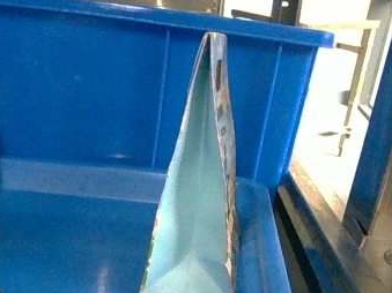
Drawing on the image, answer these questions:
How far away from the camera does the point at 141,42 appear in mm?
424

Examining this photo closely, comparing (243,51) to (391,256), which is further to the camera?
(243,51)

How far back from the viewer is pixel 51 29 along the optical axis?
42.2 cm

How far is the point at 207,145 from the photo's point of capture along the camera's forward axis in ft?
0.87

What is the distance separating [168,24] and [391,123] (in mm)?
202

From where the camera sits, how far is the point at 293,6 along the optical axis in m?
0.90

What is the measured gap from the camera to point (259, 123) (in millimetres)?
447

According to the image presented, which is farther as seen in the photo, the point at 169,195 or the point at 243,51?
the point at 243,51

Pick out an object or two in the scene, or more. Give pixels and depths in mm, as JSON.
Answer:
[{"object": "blue tray", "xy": [70, 263], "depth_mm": 313}]

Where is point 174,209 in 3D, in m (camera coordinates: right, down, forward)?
(-0.013, 0.036, 0.265)

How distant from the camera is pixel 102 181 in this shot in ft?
1.43

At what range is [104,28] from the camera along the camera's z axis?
1.381ft

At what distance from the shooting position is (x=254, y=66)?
432mm

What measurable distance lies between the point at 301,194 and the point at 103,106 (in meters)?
0.20

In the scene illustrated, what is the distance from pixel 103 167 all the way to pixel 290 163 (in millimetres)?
192

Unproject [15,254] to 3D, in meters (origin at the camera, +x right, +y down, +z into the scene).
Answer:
(-0.130, 0.077, 0.318)

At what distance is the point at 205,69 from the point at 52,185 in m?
0.24
